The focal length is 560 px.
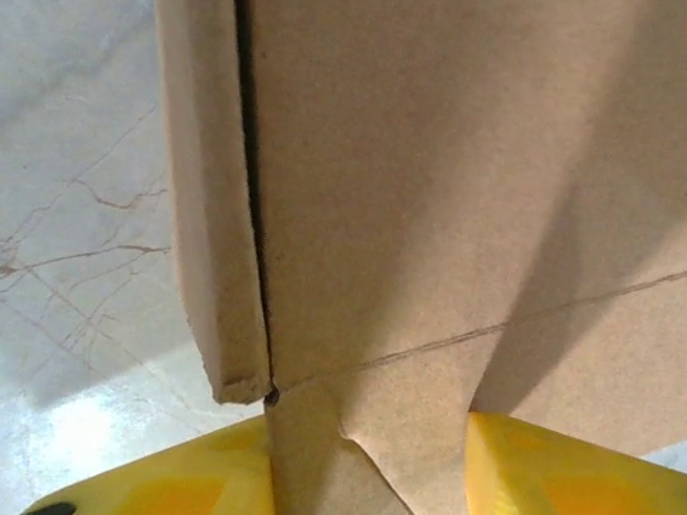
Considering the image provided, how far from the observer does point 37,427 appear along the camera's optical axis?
109 mm

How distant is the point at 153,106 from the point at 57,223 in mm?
26

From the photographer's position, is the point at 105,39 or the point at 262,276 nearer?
the point at 262,276

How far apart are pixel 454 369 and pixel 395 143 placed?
37 millimetres

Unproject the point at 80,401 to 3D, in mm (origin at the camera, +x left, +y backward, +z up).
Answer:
(50, -111, -27)

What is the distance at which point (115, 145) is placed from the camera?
10.0 cm

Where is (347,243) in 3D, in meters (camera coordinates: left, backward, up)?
(-0.001, -0.079, 0.002)

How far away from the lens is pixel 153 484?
0.236 feet

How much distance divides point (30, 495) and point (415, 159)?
9.7cm

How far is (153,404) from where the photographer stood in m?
0.116

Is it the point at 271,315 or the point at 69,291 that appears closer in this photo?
the point at 271,315

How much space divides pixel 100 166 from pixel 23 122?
1.3 cm

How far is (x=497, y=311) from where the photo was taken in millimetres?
88

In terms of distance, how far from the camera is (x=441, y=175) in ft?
0.263

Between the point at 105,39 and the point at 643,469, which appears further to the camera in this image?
the point at 105,39

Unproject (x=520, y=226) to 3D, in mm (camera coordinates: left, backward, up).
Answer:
(-28, -86, 5)

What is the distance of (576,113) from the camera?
0.278ft

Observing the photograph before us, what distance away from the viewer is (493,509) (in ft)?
0.246

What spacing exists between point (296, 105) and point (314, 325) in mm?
30

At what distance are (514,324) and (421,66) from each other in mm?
43

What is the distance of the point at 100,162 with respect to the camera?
0.100m
